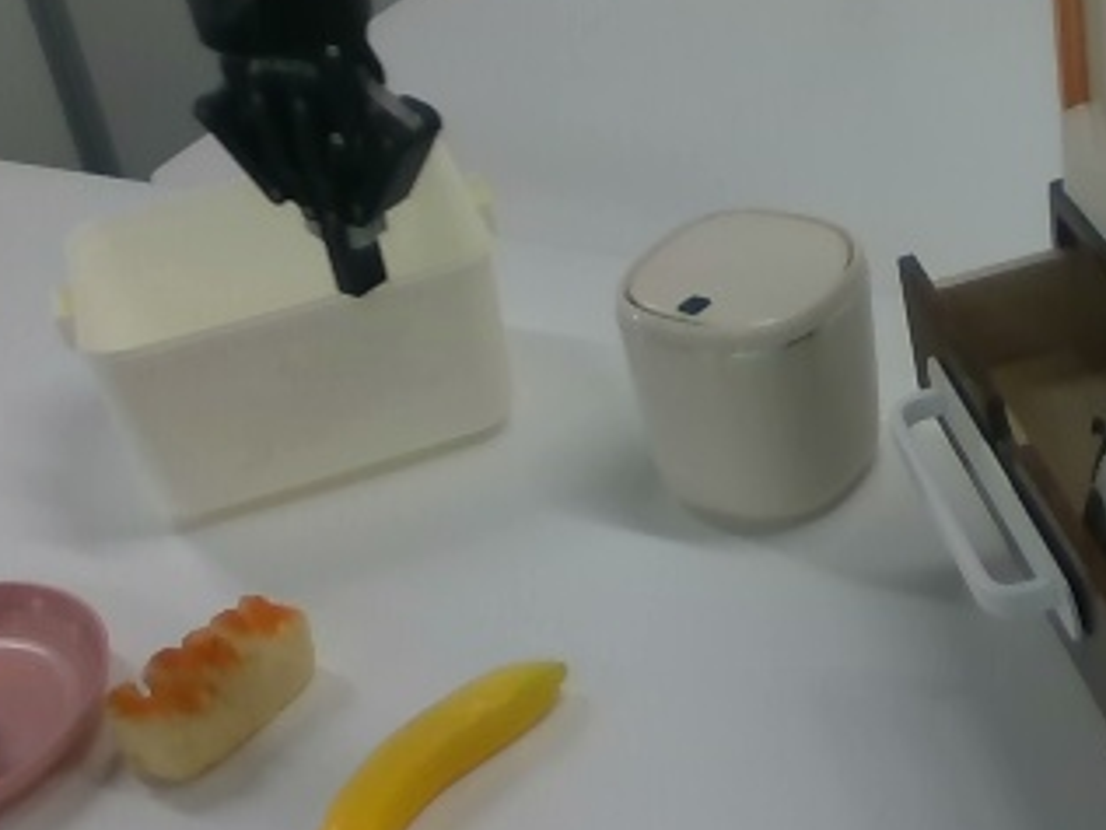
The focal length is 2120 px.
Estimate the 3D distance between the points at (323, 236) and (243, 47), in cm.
10.7
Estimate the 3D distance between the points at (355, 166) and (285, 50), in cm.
7.4
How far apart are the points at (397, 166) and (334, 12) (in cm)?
6.9
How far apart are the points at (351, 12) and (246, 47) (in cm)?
4.6
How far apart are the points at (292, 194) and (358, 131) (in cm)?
5.4
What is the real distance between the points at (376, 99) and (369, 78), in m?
0.011
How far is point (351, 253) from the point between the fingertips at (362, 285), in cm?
2.4
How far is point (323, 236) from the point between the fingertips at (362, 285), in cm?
3.3
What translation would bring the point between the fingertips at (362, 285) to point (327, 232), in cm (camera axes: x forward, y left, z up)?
-2.3, 1.1, 2.2
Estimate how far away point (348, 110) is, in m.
0.899
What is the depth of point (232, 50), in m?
0.877
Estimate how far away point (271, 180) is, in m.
0.950
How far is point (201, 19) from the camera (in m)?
0.879
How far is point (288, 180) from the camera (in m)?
0.943
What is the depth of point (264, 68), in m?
0.913
